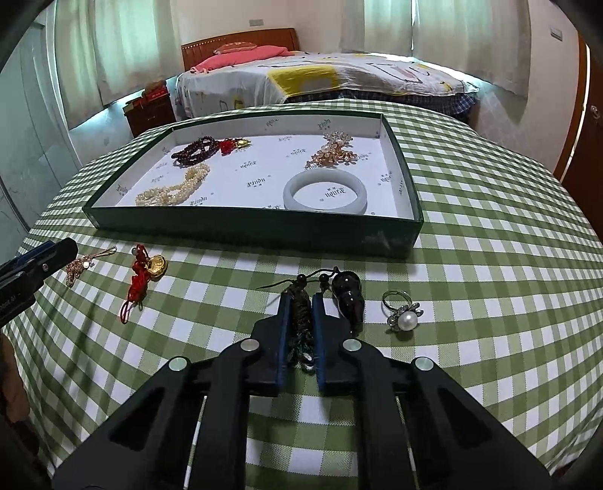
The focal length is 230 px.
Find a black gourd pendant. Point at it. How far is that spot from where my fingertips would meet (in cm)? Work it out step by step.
Where the fingertips would meet: pixel (303, 307), depth ≈ 12.9 cm
Black gourd pendant: pixel (349, 296), depth ≈ 12.0 cm
Forward = object depth − fingertip depth = 12.0 − 12.9 = -0.9 cm
Right of the fingertips ≈ 2.4 cm
Down from the fingertips ≈ -0.8 cm
Distance = √(forward² + right² + down²) = √((-0.9)² + 2.4² + (-0.8)²) = 2.7 cm
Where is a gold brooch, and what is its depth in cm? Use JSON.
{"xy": [332, 151], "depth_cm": 24.2}
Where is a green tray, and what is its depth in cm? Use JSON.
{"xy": [264, 230], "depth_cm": 14.9}
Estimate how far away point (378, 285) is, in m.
0.14
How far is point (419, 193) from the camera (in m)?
0.20
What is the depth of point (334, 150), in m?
0.24
